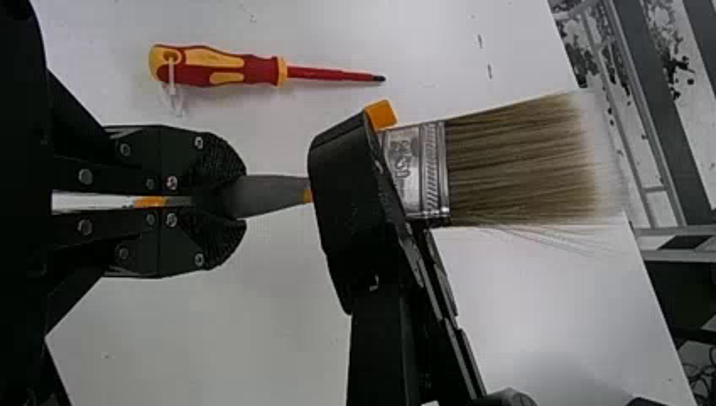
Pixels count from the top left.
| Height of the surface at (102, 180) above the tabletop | 17 cm |
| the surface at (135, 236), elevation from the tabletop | 16 cm |
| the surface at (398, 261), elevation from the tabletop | 20 cm |
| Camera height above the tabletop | 31 cm |
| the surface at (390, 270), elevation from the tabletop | 20 cm |
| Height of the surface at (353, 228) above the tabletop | 19 cm |
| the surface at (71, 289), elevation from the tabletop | 17 cm |
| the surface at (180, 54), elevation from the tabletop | 3 cm |
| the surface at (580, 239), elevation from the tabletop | 0 cm |
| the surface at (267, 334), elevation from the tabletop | 0 cm |
